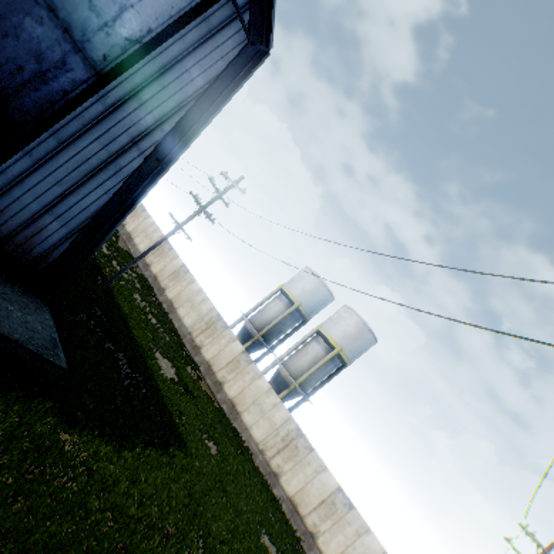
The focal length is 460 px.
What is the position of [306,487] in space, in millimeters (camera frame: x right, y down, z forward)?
(1546, 12271, 28314)

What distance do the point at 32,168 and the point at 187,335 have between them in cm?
2543

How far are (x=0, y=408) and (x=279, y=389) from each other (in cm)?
3091

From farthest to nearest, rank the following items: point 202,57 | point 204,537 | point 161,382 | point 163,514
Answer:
point 161,382, point 204,537, point 163,514, point 202,57

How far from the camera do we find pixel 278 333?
42801mm

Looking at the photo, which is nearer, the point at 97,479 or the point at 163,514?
the point at 97,479

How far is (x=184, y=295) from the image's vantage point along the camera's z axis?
3877 centimetres

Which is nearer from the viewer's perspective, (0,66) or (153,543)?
(0,66)

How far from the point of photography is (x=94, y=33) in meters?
11.1

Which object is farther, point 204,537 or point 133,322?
point 133,322

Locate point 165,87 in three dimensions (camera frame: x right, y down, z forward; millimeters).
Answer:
(-3403, -5760, 13108)

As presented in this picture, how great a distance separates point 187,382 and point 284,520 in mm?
9026

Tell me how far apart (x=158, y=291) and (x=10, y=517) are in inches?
1276

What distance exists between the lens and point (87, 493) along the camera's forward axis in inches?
439

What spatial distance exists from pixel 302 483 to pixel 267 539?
6.39 metres

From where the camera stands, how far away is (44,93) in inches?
444

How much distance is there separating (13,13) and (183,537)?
1532 cm

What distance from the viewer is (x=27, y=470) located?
952 centimetres

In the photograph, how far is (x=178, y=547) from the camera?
44.6 ft

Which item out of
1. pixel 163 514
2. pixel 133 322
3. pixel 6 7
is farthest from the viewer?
pixel 133 322

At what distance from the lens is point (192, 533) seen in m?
14.4

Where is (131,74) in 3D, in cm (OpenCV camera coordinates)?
(-421, -583, 1230)

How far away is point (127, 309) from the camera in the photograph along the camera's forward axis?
26.4 meters
